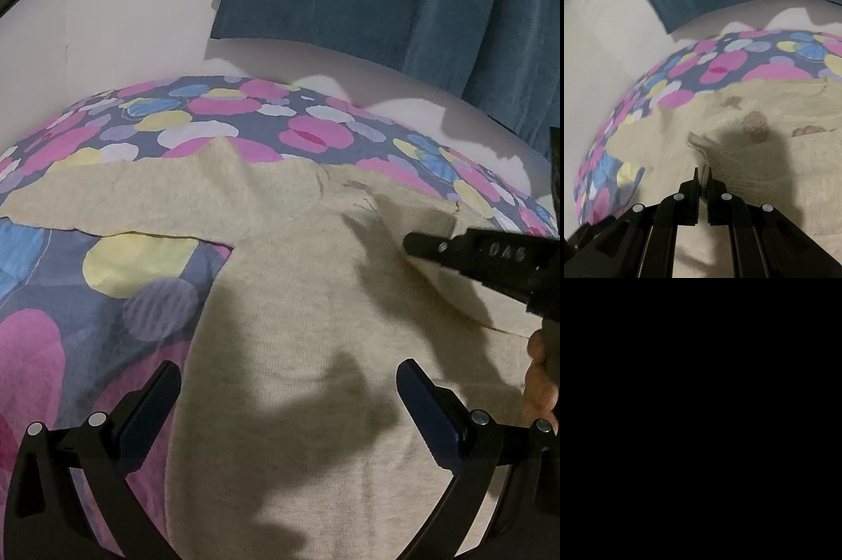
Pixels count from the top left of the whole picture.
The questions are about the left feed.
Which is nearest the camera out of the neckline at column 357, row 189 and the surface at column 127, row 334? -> the surface at column 127, row 334
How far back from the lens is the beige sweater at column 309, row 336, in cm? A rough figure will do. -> 16 cm
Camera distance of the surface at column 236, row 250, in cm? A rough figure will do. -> 19 cm
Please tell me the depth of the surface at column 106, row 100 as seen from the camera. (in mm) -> 460 mm
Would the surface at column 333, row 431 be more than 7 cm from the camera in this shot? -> yes
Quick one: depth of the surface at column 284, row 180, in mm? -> 275 mm
